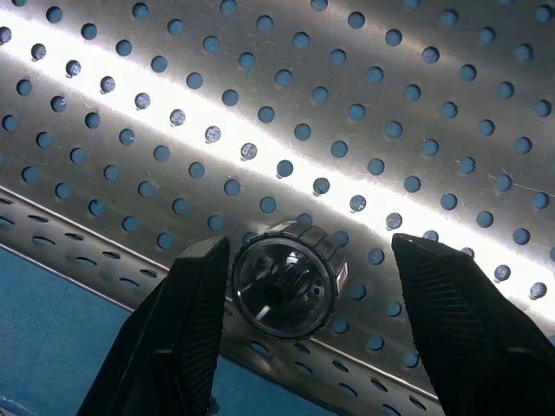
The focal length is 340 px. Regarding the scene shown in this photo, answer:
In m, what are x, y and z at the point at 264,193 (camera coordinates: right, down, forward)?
(-0.004, -0.006, 0.138)

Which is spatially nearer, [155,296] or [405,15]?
[155,296]

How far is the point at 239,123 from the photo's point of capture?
0.14 meters

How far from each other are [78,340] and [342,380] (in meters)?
0.11

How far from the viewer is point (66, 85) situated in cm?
14.0

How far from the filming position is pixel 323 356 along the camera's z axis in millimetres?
134

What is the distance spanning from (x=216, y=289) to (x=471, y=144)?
0.11 meters

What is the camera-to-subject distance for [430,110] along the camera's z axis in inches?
5.31

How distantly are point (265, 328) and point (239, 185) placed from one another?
56 mm

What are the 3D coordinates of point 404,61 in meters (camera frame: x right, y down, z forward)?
(0.052, -0.058, 0.135)

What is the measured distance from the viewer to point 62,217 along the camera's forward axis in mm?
140

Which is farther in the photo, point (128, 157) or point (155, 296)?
point (128, 157)

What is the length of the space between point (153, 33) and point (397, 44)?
99mm

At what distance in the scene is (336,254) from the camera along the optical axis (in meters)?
0.13

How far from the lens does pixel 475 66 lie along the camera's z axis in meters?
0.13

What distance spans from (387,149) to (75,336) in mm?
148

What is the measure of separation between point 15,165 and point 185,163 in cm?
7.2

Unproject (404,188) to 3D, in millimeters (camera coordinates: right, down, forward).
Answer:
(52, -8, 136)

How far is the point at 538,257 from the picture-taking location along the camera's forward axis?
13.5 cm

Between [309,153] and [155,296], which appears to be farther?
[309,153]

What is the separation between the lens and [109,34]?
0.14m
